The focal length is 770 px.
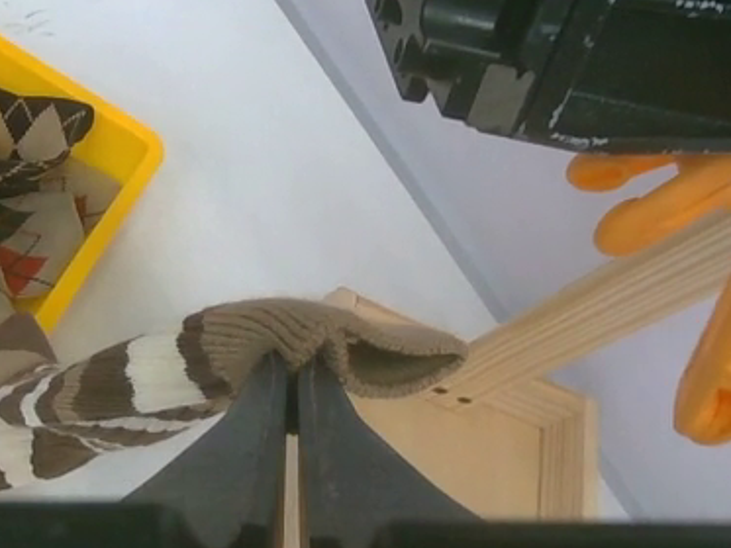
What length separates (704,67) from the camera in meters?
0.13

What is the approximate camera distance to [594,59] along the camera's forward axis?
0.13 meters

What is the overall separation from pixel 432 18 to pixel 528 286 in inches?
23.02

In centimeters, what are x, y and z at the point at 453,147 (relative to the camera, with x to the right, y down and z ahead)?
(7.5, -10.9, 67.5)

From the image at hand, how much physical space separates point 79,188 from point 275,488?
46.2 cm

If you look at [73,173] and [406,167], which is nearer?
[73,173]

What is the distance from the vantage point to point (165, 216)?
21.84 inches

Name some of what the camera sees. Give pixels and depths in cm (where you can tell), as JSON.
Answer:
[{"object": "yellow tray", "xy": [108, 116], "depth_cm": 48.9}, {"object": "striped sock", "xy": [57, 390]}]

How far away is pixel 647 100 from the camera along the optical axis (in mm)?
133

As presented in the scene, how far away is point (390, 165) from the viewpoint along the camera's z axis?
0.70m

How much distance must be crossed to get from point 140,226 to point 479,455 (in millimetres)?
309

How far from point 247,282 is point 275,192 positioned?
0.296ft

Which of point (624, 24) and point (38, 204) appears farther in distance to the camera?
point (38, 204)

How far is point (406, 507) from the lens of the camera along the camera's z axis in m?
0.08

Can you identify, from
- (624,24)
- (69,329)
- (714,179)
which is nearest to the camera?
(624,24)

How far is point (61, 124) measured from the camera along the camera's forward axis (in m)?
0.47

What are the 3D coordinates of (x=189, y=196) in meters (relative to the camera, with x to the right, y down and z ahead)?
(-0.134, -0.059, 0.573)

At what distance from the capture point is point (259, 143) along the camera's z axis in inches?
24.91
